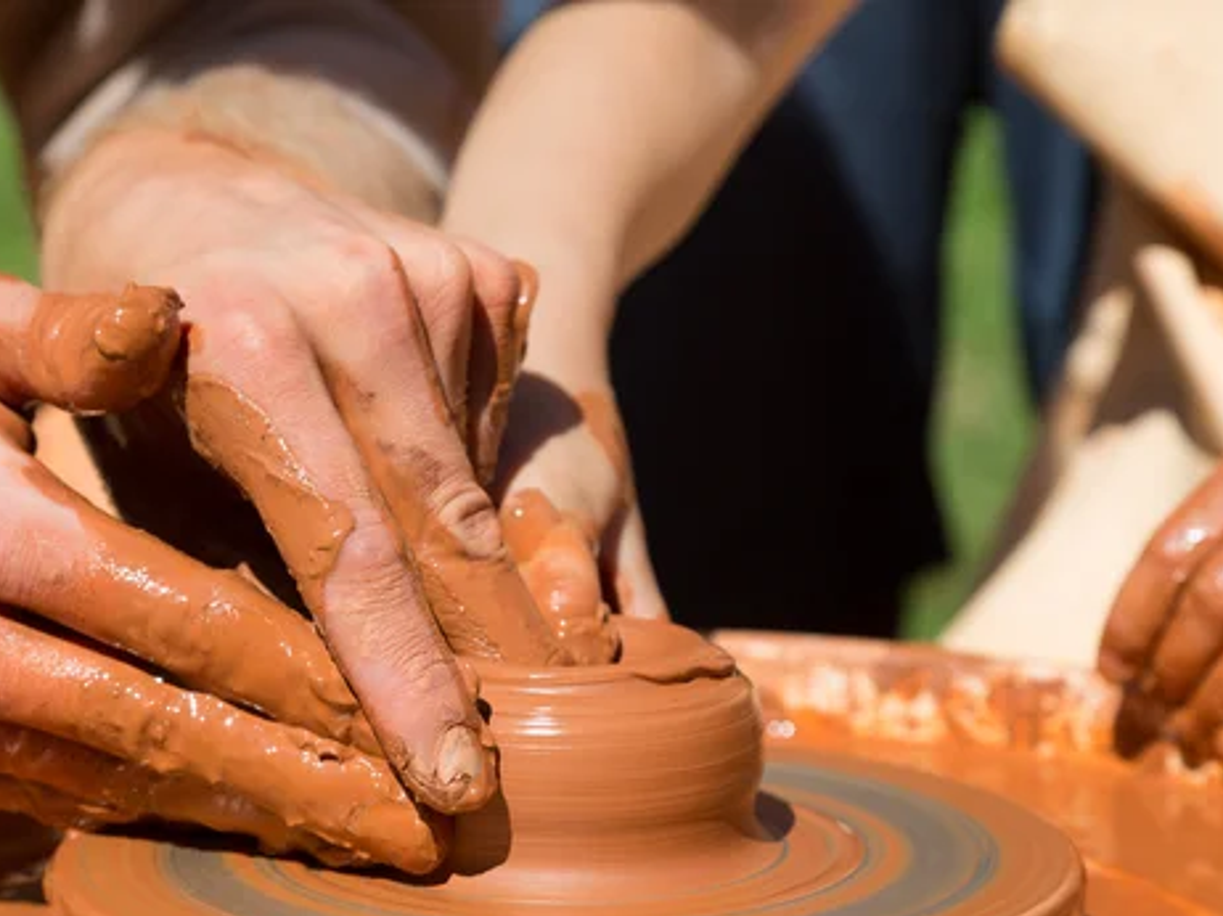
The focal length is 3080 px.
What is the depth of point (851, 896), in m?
0.91
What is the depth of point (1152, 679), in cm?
115.2
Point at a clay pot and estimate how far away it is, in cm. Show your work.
Pixel: (618, 771)
Edges: (451, 853), (758, 708)
Size in the image = sqrt((758 - 451)**2 + (853 - 708)**2) = 340 px
Physical size ~ 10.0 cm
Depth = focal length * physical size / size in the image = 3080 * 10.0 / 340 = 90.6 cm
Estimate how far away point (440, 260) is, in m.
0.95
